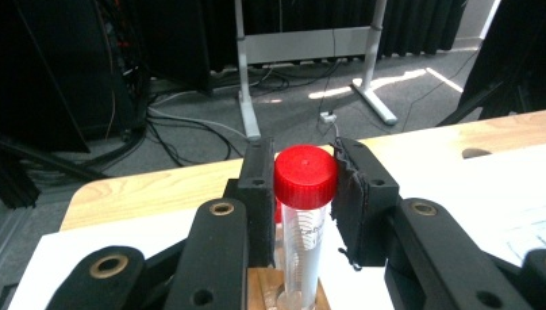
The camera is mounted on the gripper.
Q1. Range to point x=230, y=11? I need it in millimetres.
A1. 1847 millimetres

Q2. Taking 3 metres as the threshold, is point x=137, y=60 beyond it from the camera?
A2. No

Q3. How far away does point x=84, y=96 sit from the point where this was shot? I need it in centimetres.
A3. 117.6 centimetres

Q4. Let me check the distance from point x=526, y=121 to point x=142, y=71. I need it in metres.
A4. 1.737 metres

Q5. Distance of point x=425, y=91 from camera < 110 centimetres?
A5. No

